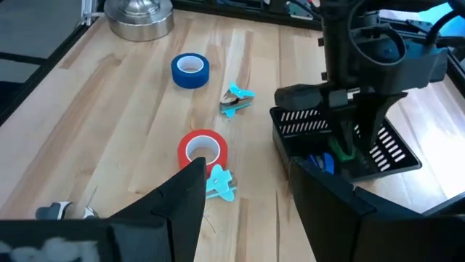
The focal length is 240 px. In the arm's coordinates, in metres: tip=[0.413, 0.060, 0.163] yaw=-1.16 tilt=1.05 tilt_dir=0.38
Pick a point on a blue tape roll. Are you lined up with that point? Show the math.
Blue tape roll: pixel (190, 70)
Going straight down, the gripper lands at: (233, 255)
Gap right in the picture ~ -0.070 m
Gap up in the picture ~ 0.262 m
Picture right, in the arm's axes = (cos(yaw), sin(yaw)) = (cos(-1.16), sin(-1.16)) = (0.399, -0.917)
Picture up, in the arm's axes = (-sin(yaw), cos(yaw)) = (0.917, 0.399)
Move = gap right * picture right + gap up * picture up = -0.070 * (0.399, -0.917) + 0.262 * (0.917, 0.399) = (0.212, 0.169) m
New position = tip + move = (0.413, 0.060) + (0.212, 0.169) = (0.625, 0.229) m
Length of the move = sqrt(0.212**2 + 0.169**2) = 0.271 m
Lined up (within 0.02 m)? 0.271 >= 0.02, so no
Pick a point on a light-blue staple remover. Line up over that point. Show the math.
Light-blue staple remover: pixel (220, 182)
Going straight down, the gripper lands at: (233, 255)
Gap right in the picture ~ -0.016 m
Gap up in the picture ~ 0.063 m
Picture right, in the arm's axes = (cos(yaw), sin(yaw)) = (cos(-1.16), sin(-1.16)) = (0.399, -0.917)
Picture up, in the arm's axes = (-sin(yaw), cos(yaw)) = (0.917, 0.399)
Move = gap right * picture right + gap up * picture up = -0.016 * (0.399, -0.917) + 0.063 * (0.917, 0.399) = (0.051, 0.040) m
New position = tip + move = (0.413, 0.060) + (0.051, 0.040) = (0.464, 0.100) m
Length of the move = sqrt(0.051**2 + 0.040**2) = 0.065 m
Already lined up (within 0.02 m)? 0.065 >= 0.02, so no
